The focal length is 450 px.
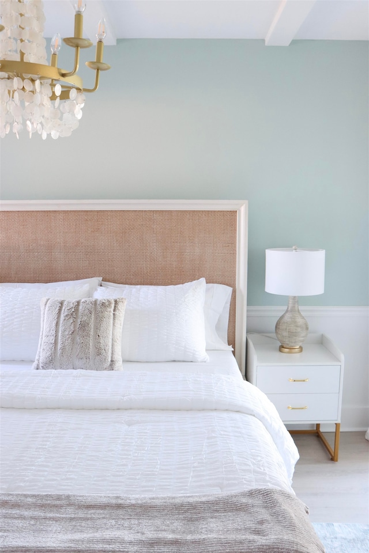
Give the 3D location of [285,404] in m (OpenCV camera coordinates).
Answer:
(0.59, 0.74, 2.60)

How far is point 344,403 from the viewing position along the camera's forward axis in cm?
303

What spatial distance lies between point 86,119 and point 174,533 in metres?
2.47

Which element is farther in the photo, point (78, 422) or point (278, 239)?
point (278, 239)

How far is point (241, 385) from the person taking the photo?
74.5 inches

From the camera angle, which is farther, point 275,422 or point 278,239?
point 278,239

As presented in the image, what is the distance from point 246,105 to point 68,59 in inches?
45.1

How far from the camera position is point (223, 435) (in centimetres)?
152

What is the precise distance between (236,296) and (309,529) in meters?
1.78

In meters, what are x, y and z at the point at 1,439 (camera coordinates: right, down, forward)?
(-0.61, 0.54, 1.50)

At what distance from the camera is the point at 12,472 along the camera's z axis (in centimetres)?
132

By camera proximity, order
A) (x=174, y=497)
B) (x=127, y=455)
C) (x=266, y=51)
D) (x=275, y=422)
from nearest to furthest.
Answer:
(x=174, y=497) < (x=127, y=455) < (x=275, y=422) < (x=266, y=51)

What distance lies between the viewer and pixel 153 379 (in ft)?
6.22

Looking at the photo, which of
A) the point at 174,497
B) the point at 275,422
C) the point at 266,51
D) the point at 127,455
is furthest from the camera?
the point at 266,51

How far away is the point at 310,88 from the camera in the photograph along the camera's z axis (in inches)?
111

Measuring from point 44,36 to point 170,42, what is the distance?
787 mm

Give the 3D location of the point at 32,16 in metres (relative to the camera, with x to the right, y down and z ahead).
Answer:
(-0.44, -0.75, 1.30)

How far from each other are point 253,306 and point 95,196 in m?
1.26

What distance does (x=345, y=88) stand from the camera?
2832mm

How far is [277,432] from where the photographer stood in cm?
178

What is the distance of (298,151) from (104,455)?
2.22 m

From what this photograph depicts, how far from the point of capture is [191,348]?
2398 mm

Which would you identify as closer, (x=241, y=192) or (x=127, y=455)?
(x=127, y=455)
